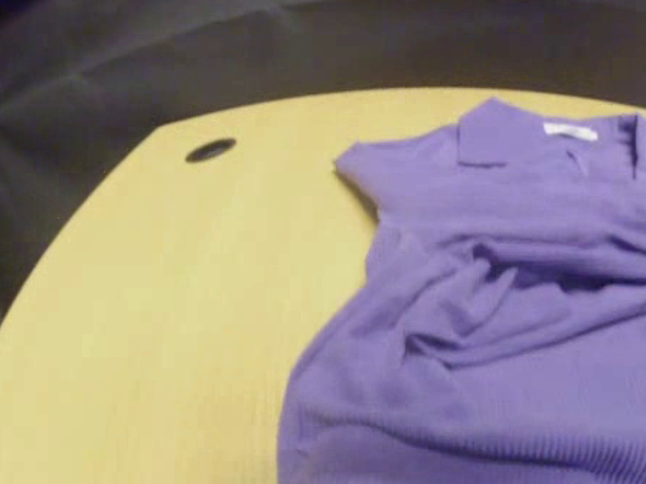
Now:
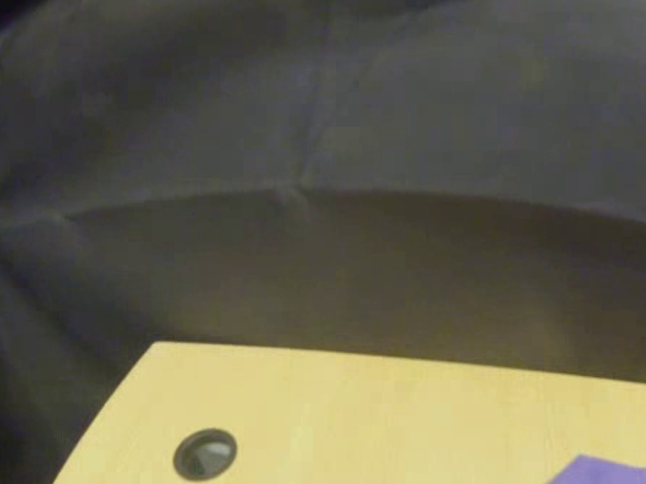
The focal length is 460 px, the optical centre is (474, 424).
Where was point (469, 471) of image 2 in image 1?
[412, 137]
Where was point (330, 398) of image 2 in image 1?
[306, 123]
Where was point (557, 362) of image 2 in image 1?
[479, 90]
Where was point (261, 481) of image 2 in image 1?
[256, 163]
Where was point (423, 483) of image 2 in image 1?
[377, 144]
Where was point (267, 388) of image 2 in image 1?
[256, 128]
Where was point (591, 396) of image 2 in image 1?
[509, 107]
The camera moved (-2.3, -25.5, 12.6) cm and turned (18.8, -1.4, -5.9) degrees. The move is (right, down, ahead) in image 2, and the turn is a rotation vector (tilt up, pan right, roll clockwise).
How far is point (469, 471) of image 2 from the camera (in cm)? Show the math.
In image 1: (412, 137)
Lens distortion: too large to triangulate
Estimated depth ≈ 37.8 cm
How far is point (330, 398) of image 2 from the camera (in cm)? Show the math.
In image 1: (306, 123)
Lens distortion: too large to triangulate
Estimated depth ≈ 42.5 cm
